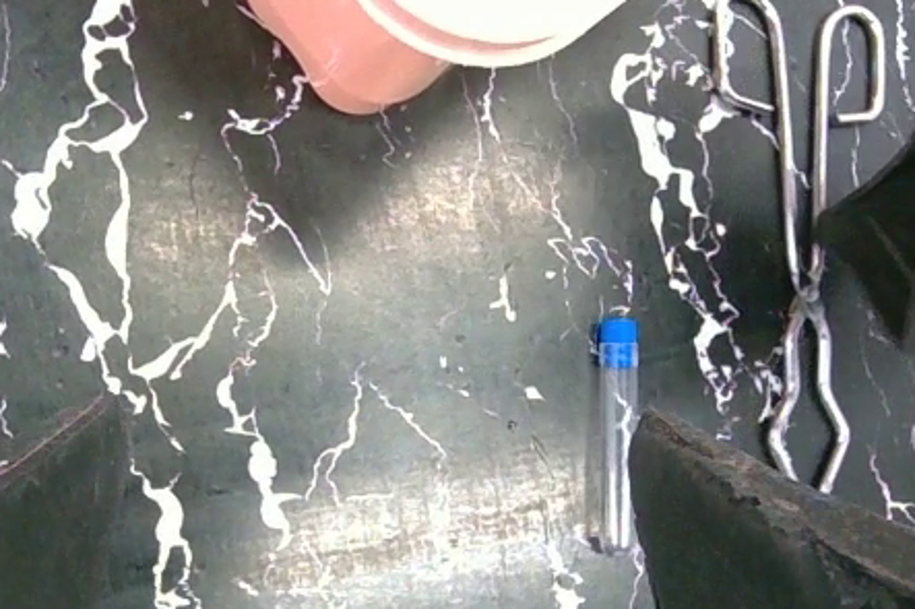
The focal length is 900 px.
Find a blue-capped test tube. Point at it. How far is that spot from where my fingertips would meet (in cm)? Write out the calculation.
Where the fingertips would meet: pixel (372, 431), depth ≈ 14.9 cm
Blue-capped test tube: pixel (616, 331), depth ≈ 31.7 cm
Ahead = object depth − fingertip depth = 31.7 − 14.9 = 16.8 cm
Right of the fingertips ≈ 8.4 cm
Down from the fingertips ≈ -1.4 cm
Distance = √(ahead² + right² + down²) = √(16.8² + 8.4² + (-1.4)²) = 18.8 cm
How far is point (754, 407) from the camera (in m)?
0.334
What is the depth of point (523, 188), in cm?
31.9
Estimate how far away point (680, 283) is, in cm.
33.0
